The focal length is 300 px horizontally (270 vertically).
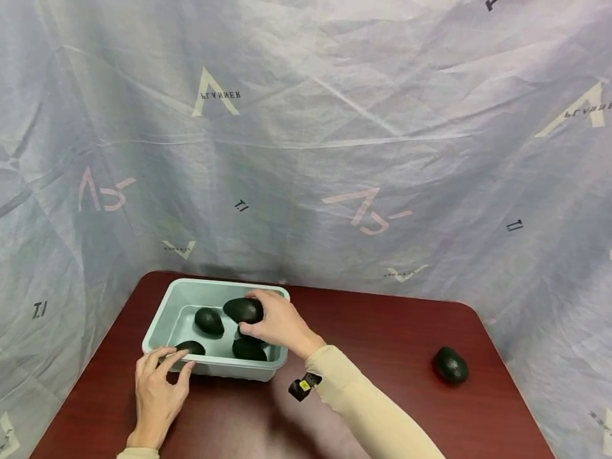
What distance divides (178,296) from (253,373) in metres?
0.265

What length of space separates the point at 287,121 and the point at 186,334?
607 millimetres

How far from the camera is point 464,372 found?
2.427 ft

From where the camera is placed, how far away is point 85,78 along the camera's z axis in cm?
48.7

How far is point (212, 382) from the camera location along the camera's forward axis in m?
0.664

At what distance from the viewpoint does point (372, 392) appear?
0.441 m

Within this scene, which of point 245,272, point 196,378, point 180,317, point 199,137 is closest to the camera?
point 199,137

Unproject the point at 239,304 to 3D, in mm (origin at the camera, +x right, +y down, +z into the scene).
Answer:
(-131, 164, 583)

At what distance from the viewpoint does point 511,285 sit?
852 millimetres

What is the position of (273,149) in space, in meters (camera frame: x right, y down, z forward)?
(-0.061, -0.167, 0.564)

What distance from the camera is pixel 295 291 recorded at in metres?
1.016

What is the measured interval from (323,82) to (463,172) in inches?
13.41

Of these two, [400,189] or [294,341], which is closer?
[294,341]

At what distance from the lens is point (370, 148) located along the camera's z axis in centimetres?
56.7

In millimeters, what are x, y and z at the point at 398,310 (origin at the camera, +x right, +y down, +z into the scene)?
(282, 281, 983)

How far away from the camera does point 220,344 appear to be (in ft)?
2.481

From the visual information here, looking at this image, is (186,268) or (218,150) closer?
(218,150)

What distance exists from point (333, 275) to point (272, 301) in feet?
1.247

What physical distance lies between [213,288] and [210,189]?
0.954 ft

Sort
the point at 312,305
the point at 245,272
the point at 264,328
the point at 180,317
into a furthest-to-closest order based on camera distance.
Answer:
the point at 312,305, the point at 245,272, the point at 180,317, the point at 264,328

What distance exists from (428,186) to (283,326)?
0.417 m

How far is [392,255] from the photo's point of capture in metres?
0.807

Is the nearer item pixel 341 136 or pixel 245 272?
pixel 341 136
